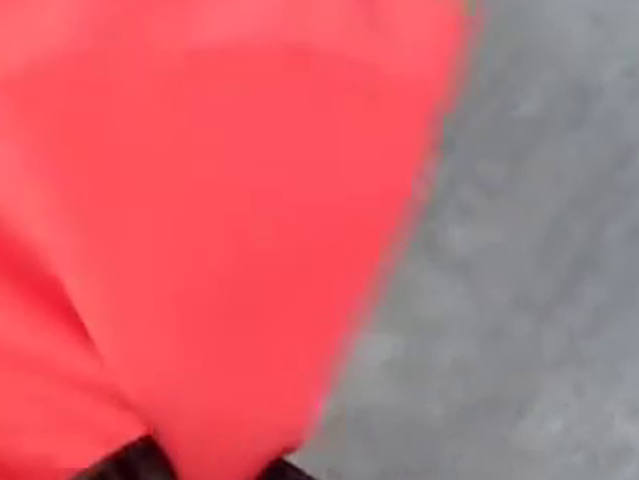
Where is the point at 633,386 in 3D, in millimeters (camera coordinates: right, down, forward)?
(100, 47, 295)

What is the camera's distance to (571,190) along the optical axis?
0.928 ft

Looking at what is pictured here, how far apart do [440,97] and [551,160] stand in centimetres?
4.5

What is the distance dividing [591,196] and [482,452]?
86mm

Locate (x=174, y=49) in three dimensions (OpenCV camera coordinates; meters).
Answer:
(-0.036, -0.047, 0.228)

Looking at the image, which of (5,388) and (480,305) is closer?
(5,388)

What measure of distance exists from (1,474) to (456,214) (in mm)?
148

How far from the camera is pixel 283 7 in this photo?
9.27 inches

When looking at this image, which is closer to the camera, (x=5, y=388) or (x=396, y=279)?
(x=5, y=388)

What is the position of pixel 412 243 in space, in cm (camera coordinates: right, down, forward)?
(2.7, 0.1, 27.1)

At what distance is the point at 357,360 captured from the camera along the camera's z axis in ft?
0.889

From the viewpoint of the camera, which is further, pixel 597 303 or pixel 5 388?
pixel 597 303

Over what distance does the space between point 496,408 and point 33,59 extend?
16.9 cm

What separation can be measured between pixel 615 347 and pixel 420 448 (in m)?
0.070

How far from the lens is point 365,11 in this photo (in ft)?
0.806

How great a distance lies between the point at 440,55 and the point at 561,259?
7.5 centimetres

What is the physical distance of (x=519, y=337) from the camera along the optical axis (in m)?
0.283

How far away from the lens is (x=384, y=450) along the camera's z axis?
27.7 centimetres

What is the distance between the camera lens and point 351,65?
237mm

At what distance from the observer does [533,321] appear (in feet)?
0.930

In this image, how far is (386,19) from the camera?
248mm
